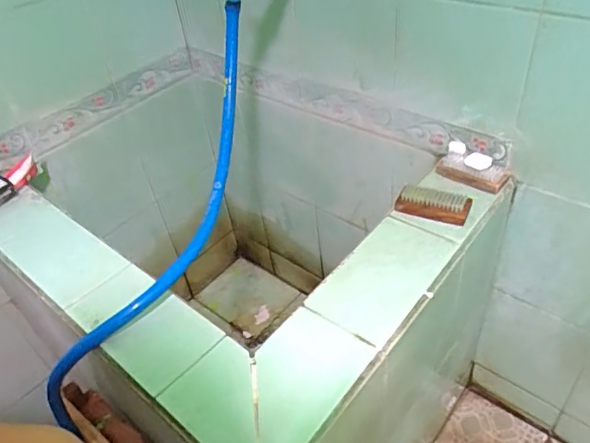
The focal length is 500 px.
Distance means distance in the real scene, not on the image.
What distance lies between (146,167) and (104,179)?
0.128m

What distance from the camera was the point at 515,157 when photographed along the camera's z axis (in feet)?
2.536

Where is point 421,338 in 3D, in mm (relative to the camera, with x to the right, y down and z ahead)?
(172, 160, 684)

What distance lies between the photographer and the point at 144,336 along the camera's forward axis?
0.627 m

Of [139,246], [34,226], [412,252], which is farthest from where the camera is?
[139,246]

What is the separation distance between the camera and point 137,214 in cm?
129.5

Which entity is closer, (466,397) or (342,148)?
(342,148)

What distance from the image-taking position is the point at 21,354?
3.530 feet

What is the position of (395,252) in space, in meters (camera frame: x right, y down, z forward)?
(0.139, 0.042, 0.693)

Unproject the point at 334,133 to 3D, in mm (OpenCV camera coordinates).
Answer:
(82, -183, 1036)

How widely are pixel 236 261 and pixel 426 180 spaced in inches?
34.31

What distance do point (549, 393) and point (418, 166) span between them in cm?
55.1

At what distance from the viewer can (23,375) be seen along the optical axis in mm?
1077

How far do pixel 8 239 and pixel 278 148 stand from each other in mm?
617

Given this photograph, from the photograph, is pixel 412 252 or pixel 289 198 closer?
pixel 412 252

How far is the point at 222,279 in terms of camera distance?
1.574 metres

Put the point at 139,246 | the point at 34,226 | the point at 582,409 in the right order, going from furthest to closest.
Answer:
the point at 139,246 → the point at 582,409 → the point at 34,226

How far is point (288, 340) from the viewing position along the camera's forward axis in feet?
1.962

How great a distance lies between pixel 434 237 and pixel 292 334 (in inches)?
9.80

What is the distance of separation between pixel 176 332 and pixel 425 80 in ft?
1.971

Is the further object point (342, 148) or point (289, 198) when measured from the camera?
point (289, 198)

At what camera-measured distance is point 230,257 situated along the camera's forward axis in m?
1.571

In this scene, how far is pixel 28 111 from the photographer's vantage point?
1.077m
